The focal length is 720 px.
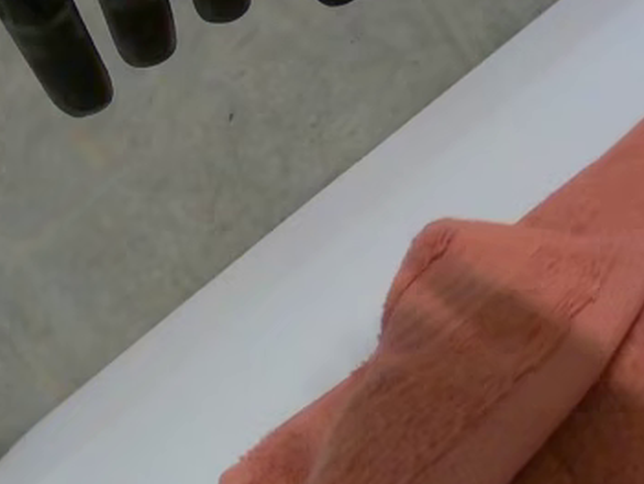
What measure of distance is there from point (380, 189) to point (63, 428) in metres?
0.310

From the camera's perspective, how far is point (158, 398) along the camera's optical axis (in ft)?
1.559

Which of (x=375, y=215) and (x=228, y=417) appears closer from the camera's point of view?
(x=228, y=417)

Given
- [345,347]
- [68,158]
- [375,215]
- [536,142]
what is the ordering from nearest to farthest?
[345,347]
[536,142]
[375,215]
[68,158]

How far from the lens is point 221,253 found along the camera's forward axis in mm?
646

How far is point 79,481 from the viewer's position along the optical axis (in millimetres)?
445

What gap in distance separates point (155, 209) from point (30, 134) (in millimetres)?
114

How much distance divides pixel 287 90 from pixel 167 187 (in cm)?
13.3

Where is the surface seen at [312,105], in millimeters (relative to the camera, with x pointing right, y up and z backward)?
(-7, 120, -640)

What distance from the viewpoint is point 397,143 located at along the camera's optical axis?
61.9 centimetres

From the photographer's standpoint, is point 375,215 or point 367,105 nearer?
point 375,215

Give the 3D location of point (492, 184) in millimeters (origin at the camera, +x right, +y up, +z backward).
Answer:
(98, 33, -410)

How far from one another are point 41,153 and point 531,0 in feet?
1.485

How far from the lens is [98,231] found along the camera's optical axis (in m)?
0.622

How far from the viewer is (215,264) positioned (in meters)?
0.646

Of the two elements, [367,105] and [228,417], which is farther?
[367,105]

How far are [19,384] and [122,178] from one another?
0.657ft

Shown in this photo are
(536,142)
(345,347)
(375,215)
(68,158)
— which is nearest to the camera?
(345,347)

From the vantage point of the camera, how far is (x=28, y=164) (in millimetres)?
601

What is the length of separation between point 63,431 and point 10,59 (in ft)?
0.970

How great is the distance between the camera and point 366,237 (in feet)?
1.546

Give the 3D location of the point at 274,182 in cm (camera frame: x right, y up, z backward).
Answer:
(-4.1, 5.2, -64.5)

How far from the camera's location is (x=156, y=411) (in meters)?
0.454
